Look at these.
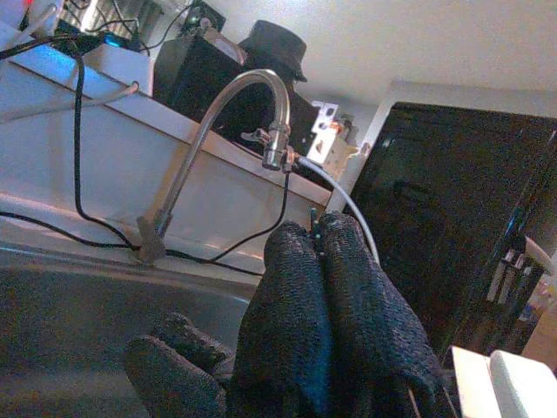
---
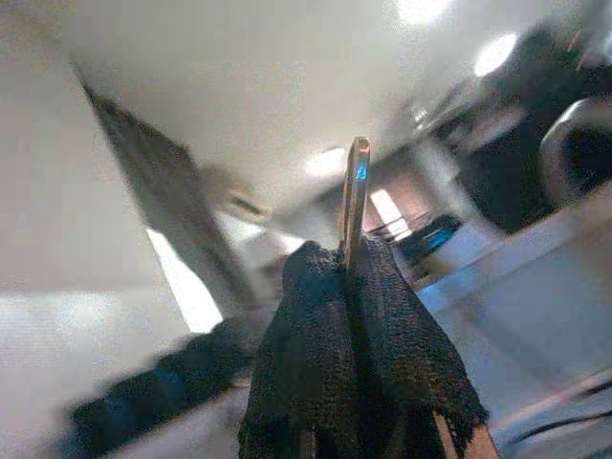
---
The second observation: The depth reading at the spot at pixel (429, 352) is 6.0 centimetres.
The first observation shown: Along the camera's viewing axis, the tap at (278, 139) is 41.4 centimetres out.
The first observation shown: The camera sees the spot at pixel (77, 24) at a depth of 47.4 centimetres.
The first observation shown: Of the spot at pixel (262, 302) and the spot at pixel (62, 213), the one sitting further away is the spot at pixel (62, 213).
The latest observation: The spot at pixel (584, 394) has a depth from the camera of 46.3 centimetres.
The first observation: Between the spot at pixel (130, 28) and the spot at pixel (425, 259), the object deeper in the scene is the spot at pixel (425, 259).
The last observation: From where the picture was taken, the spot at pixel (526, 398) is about 48.4 centimetres away.
